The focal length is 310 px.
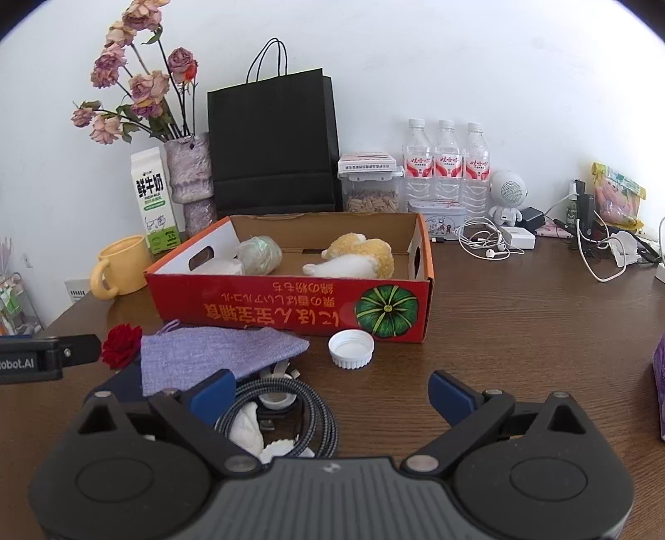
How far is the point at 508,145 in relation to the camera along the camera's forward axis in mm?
536

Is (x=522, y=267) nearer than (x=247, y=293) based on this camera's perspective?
No

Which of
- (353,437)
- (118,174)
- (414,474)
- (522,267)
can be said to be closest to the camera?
(414,474)

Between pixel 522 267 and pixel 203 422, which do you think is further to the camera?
pixel 522 267

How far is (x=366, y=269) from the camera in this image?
0.352m

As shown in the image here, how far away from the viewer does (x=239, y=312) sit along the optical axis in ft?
1.054

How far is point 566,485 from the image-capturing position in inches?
1.52

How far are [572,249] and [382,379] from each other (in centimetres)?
53.0

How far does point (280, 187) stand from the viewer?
1.869ft

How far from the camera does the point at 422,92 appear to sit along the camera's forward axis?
20.44 inches

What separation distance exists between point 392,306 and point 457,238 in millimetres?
336

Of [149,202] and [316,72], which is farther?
[149,202]

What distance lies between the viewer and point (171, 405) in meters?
0.076

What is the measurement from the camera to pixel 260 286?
0.296 meters

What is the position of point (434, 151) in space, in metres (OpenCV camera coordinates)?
(0.206, -0.301, 0.553)

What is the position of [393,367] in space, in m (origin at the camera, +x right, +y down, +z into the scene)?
(0.055, 0.062, 0.273)

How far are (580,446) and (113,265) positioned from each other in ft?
1.846

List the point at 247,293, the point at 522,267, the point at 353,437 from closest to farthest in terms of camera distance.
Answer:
1. the point at 353,437
2. the point at 247,293
3. the point at 522,267

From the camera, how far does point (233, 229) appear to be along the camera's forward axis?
0.520 m

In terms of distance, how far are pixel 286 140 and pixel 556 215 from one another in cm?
62.6

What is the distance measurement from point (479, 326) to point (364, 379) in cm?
14.8

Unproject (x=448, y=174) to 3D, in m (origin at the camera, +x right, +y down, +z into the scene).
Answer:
(0.231, -0.252, 0.556)

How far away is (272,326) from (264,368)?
0.090 m
